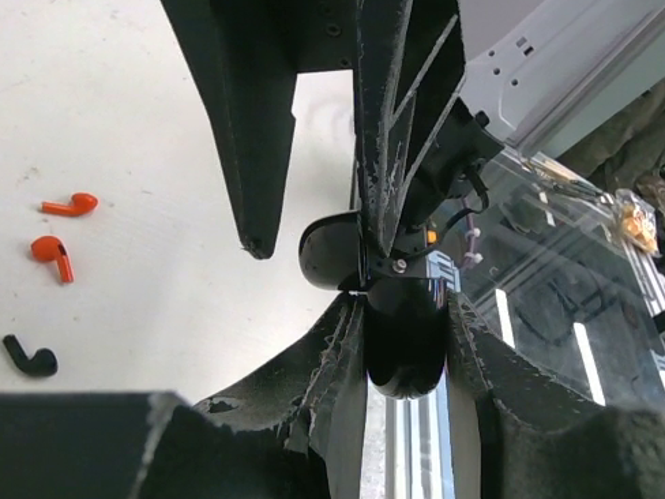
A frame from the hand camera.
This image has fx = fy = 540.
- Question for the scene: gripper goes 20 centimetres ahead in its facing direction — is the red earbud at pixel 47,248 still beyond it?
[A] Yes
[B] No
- B
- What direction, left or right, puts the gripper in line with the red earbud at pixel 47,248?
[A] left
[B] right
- A
